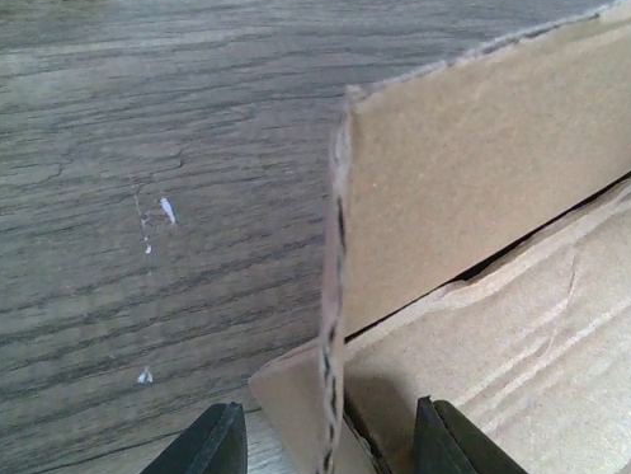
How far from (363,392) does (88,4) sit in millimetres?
205

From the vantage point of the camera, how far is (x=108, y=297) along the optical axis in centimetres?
18.3

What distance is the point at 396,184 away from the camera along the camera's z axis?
0.229 ft

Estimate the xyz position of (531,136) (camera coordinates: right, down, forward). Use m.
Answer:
(0.035, -0.016, 0.081)

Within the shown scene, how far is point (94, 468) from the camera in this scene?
0.166 m

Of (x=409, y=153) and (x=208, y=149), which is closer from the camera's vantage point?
(x=409, y=153)

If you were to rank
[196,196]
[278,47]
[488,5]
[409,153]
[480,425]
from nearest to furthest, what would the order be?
[409,153]
[480,425]
[196,196]
[278,47]
[488,5]

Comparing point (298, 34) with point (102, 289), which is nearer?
point (102, 289)

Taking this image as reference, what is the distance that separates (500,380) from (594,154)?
5.0cm

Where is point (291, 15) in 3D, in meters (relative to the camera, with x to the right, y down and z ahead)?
(-0.011, -0.105, 0.239)

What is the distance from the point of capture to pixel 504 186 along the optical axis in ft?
0.288

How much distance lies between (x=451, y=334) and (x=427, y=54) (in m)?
0.192

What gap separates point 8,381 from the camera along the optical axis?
0.549 ft

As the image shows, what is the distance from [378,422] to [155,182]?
0.142 m

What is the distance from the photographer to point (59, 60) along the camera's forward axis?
0.669 ft

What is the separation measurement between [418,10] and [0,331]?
0.239 metres

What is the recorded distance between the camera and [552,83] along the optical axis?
0.239 ft

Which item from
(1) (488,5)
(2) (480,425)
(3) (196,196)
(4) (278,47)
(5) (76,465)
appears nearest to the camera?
(2) (480,425)

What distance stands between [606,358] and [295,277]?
0.396ft

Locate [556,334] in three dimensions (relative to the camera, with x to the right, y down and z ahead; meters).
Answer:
(0.053, 0.022, 0.107)

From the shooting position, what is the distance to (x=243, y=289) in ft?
0.645

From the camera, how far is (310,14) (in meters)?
0.242
